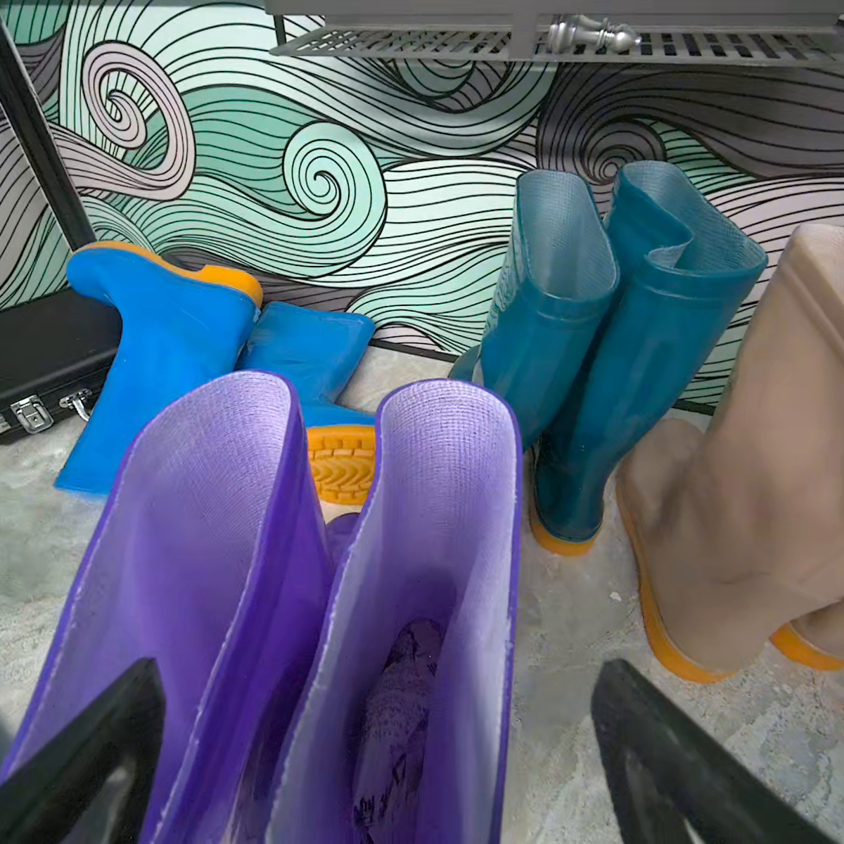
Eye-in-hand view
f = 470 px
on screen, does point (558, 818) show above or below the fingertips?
Below.
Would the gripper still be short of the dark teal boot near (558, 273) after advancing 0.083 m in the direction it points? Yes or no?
Yes.
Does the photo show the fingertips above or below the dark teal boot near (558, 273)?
Below.
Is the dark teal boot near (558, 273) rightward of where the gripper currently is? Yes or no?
Yes.
